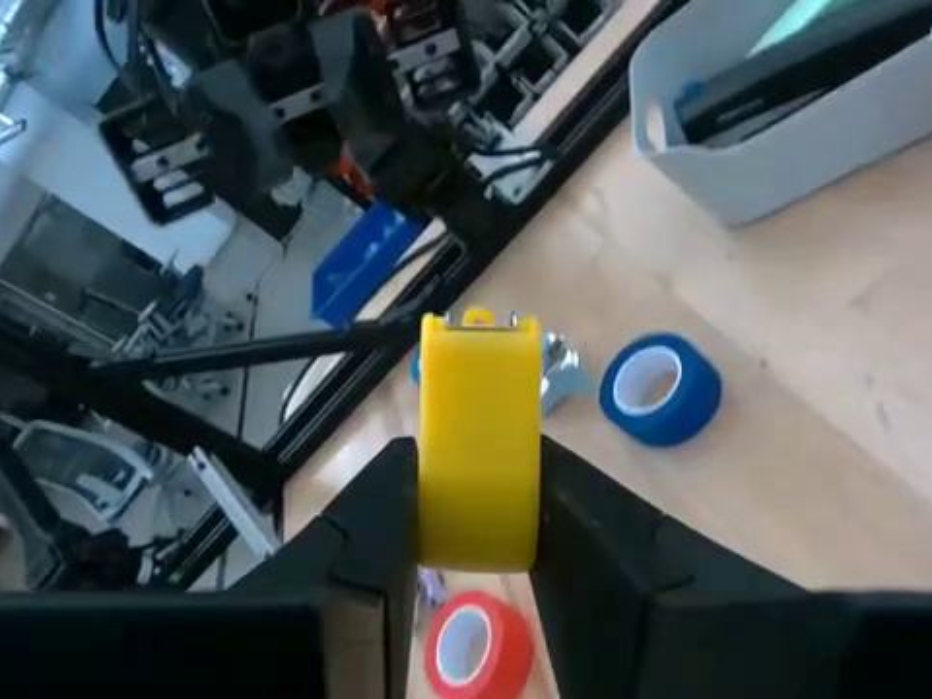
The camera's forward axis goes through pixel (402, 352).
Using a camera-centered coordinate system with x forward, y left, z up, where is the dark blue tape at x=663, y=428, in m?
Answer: (0.330, -0.136, -0.039)
